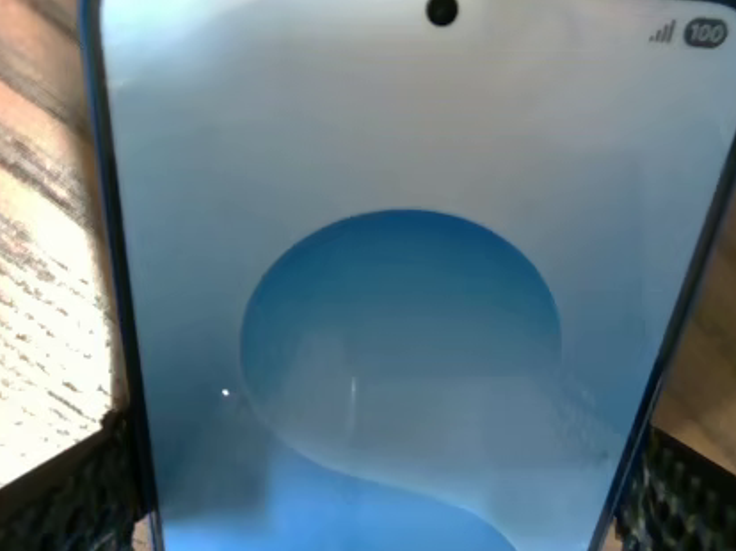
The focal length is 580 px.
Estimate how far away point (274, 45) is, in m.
0.07
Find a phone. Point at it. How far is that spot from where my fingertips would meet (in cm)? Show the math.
Where the fingertips would meet: pixel (377, 461), depth: about 9.5 cm
Phone: pixel (424, 137), depth: about 6.9 cm
Forward = object depth - fingertip depth = 6.9 - 9.5 = -2.6 cm
Right of the fingertips: about 0.6 cm
Down from the fingertips: about -4.8 cm
Total distance = sqrt(forward^2 + right^2 + down^2) = sqrt((-2.6)^2 + 0.6^2 + (-4.8)^2) = 5.5 cm
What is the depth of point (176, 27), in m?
0.06
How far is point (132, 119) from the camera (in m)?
0.07
